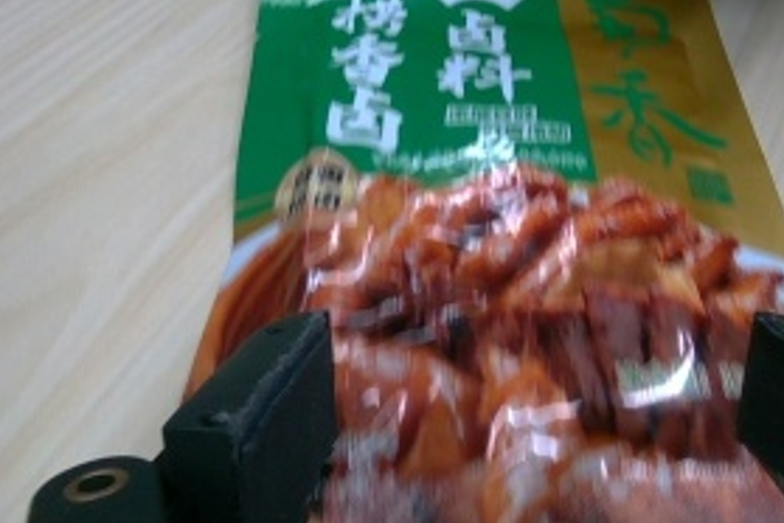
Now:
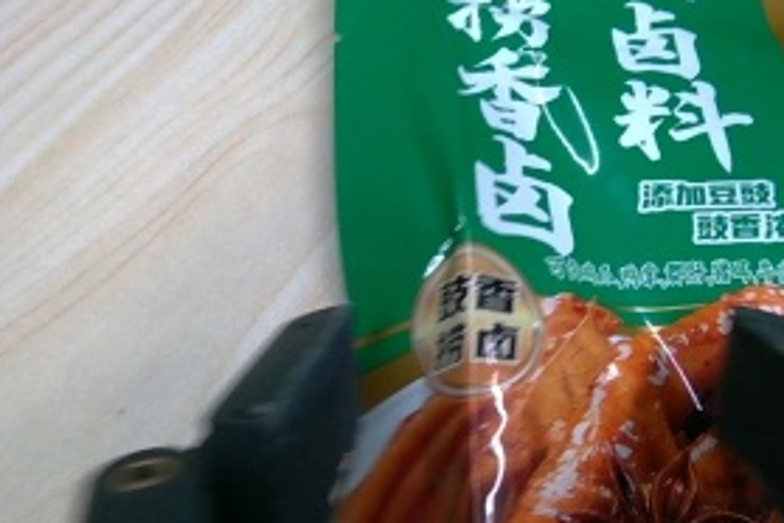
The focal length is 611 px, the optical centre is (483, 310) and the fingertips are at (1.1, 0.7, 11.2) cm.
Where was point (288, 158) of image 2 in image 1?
[223, 104]
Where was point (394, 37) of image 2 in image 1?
[295, 31]
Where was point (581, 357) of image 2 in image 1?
[383, 208]
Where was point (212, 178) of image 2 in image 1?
[171, 115]
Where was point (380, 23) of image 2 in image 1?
[287, 23]
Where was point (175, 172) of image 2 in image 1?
[147, 112]
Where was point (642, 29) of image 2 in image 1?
[469, 26]
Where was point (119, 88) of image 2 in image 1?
[113, 63]
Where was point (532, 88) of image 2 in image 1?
[384, 58]
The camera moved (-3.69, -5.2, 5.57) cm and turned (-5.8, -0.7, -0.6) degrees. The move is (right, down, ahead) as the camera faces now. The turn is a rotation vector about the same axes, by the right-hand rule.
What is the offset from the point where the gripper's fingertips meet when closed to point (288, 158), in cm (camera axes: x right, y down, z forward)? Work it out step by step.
Same point in image 1: (223, 104)
Lens distortion: small
Without the rotation = (223, 104) rotated by (5.8, 0.7, 0.6) degrees = (224, 31)
Shift in y = 31 - 158 = -127 px
Pixels from centre = 31 - 310 = -279 px
Depth = (focal length · move down - pixels from centre · move ahead) / shift = (611 · (-5.2) - (-279) · 5.57) / (-127) = (-3177.2 - (-1554.03)) / (-127) = -1623.17 / (-127) = 12.8 cm
Right of the camera = (x - centre x) · depth / focal length = (288 - 483) · 12.8 / 611 = -4.1 cm
Down from the camera = (y - centre y) · depth / focal length = (158 - 310) · 12.8 / 611 = -3.2 cm
From the fingertips = (right, down, depth) - fingertips = (-4.1, -3.2, 12.8) - (1.1, 0.7, 11.2) = (-5.2, -3.9, 1.6) cm
Between the fingers? no
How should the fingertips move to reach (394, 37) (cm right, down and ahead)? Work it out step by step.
Same point in image 1: (295, 31)
Lens distortion: small
Without the rotation = (295, 31) rotated by (5.8, 0.7, 0.6) degrees = (297, -48)
Shift in x = 297 - 394 = -97 px
Pixels from centre = 297 - 483 = -186 px
Depth = (focal length · move right - pixels from centre · move ahead) / shift = (611 · (-3.69) - (-186) · 5.57) / (-97) = (-2254.59 - (-1036.02)) / (-97) = -1218.57 / (-97) = 12.6 cm
Right of the camera = (x - centre x) · depth / focal length = (394 - 483) · 12.6 / 611 = -1.8 cm
Down from the camera = (y - centre y) · depth / focal length = (37 - 310) · 12.6 / 611 = -5.6 cm
From the fingertips = (right, down, depth) - fingertips = (-1.8, -5.6, 12.6) - (1.1, 0.7, 11.2) = (-2.9, -6.3, 1.4) cm
Between the fingers? no
